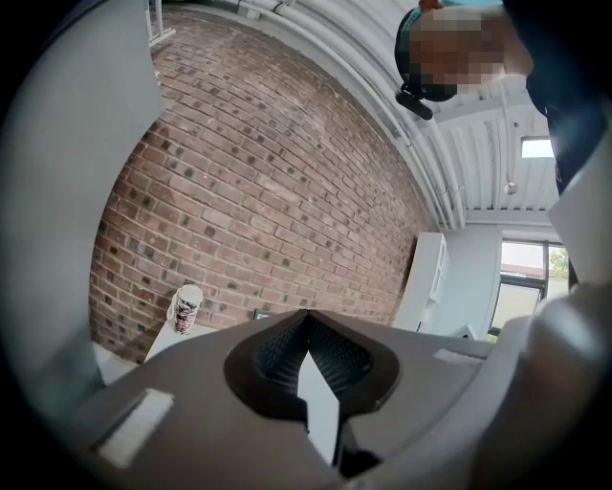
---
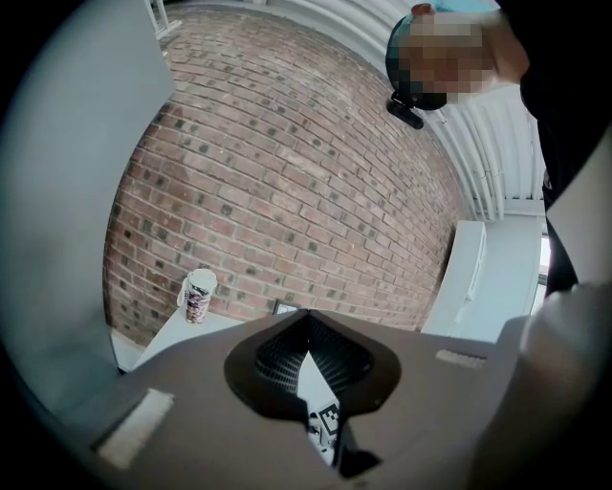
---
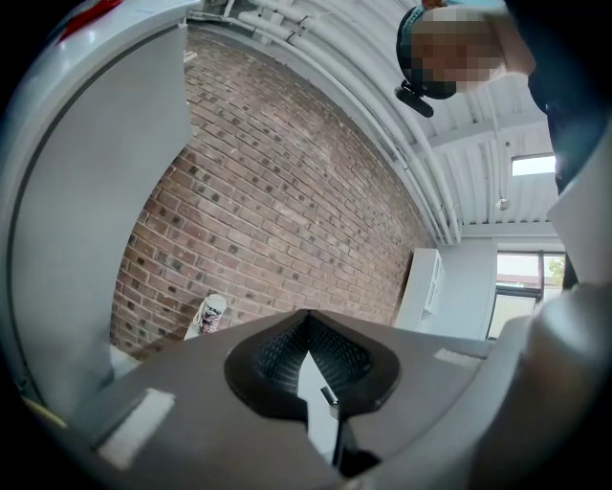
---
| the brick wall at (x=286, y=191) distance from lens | 29 inches |
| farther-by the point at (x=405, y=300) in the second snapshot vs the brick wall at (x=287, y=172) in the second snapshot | 14 inches |
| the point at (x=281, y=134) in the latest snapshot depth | 28 inches |
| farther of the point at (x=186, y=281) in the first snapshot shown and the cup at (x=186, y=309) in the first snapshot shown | the point at (x=186, y=281) in the first snapshot shown |
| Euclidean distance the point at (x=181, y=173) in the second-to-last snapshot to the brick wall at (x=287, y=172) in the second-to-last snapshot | 15 inches |
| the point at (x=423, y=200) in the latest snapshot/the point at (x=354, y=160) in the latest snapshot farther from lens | the point at (x=423, y=200) in the latest snapshot |
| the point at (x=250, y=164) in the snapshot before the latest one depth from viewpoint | 18 inches |
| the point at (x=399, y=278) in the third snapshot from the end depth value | 49 inches |
